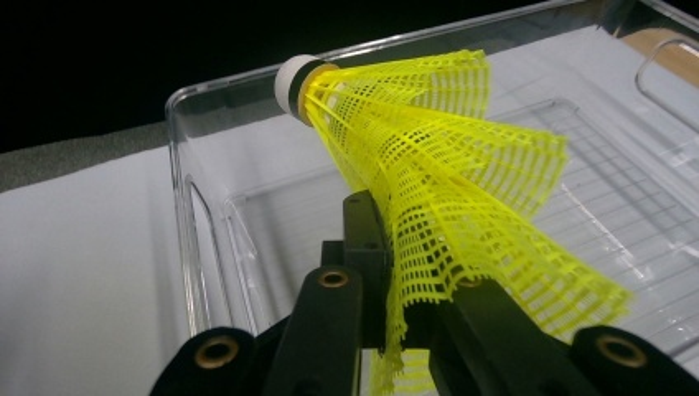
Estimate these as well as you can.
pixel [566, 246] range from camera: 8 in
pixel [681, 71] range from camera: 11 in
pixel [182, 96] range from camera: 6 in
pixel [666, 18] range from camera: 7 in
